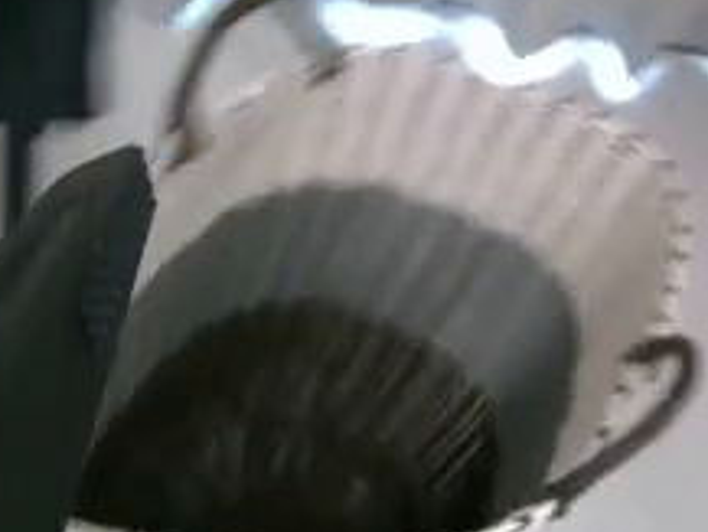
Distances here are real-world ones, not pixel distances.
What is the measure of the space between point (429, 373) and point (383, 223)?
0.183 m

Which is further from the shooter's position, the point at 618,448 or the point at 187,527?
the point at 187,527

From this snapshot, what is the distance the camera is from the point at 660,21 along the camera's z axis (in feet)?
5.076

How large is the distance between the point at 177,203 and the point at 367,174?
0.212m

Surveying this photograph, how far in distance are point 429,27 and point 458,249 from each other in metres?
0.629

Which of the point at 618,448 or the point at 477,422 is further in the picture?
the point at 477,422

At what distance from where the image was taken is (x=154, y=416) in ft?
3.255

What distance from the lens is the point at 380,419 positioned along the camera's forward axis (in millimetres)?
1083

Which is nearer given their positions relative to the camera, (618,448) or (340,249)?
(618,448)

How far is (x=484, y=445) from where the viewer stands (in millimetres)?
1012

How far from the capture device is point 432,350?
40.88 inches

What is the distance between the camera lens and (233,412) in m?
1.062

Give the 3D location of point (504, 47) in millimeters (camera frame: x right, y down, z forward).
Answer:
(222, -324, 1522)

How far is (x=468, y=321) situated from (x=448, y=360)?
2.02 inches

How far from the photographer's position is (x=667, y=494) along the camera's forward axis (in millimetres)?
1188

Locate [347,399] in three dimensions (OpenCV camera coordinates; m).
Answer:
(-0.004, 0.132, 1.084)

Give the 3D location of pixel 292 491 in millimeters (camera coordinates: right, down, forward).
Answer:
(-59, 223, 1089)

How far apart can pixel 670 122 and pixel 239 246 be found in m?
0.890

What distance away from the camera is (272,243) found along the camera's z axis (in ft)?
3.036

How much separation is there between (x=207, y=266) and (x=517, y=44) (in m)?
0.841

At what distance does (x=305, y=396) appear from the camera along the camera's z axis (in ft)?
3.551
